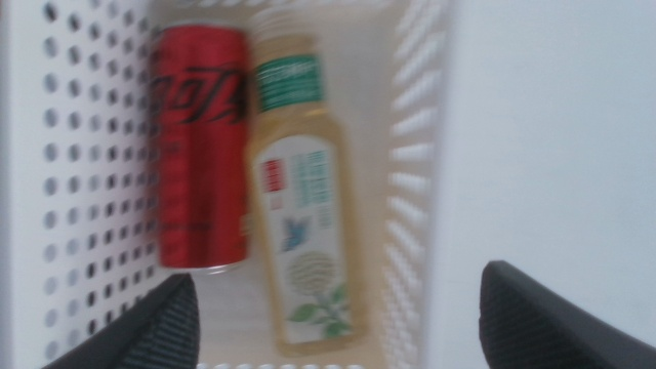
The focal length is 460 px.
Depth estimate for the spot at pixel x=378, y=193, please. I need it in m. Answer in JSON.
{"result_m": 0.295}
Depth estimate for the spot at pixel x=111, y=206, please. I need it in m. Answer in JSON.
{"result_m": 0.235}
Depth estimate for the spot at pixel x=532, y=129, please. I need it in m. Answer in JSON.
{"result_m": 0.309}
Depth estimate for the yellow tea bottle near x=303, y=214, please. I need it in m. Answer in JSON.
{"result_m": 0.243}
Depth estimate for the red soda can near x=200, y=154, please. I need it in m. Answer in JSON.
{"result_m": 0.244}
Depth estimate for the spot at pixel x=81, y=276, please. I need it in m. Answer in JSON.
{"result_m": 0.212}
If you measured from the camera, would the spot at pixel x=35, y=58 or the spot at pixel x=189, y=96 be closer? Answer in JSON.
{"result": "spot at pixel x=35, y=58"}
